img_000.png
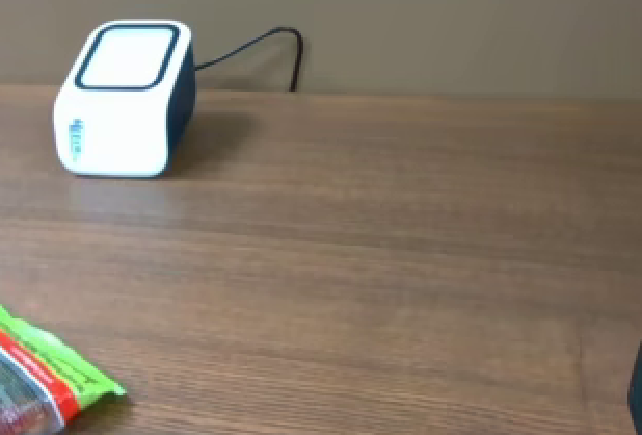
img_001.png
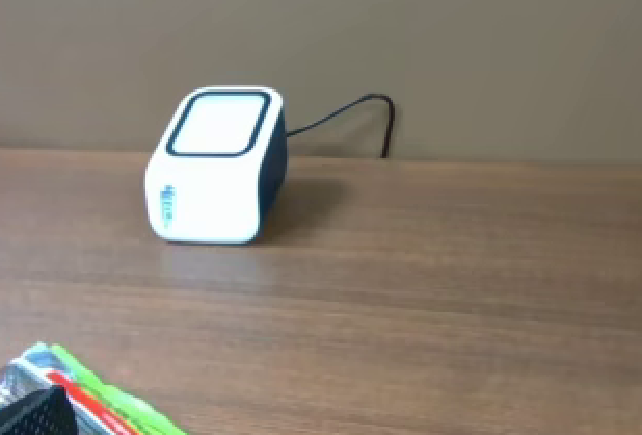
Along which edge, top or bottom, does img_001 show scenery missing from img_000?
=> top
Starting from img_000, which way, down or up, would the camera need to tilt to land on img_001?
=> up
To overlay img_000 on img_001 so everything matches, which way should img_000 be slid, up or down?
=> down
